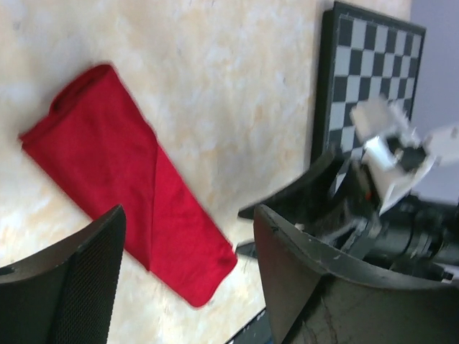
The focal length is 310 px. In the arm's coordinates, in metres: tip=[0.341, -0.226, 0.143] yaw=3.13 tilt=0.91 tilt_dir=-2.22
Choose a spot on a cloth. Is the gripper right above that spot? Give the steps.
Cloth: at (92, 145)
Where the gripper would land: (100, 176)
Gap right in the image: about -0.006 m
Gap up in the image: about 0.024 m
Image right, in the arm's axes = (cos(yaw), sin(yaw)) = (cos(3.13), sin(3.13)) = (-1.000, 0.012)
Image up, in the arm's axes = (-sin(yaw), cos(yaw)) = (-0.012, -1.000)
Move = gap right * image right + gap up * image up = -0.006 * (-1.000, 0.012) + 0.024 * (-0.012, -1.000) = (0.006, -0.024) m
Goal = tip + move = (0.341, -0.226) + (0.006, -0.024) = (0.347, -0.250) m
Distance to move = sqrt(0.006^2 + (-0.024)^2) = 0.025 m
Lined up (within 0.02 m)? 0.025 >= 0.02, so no
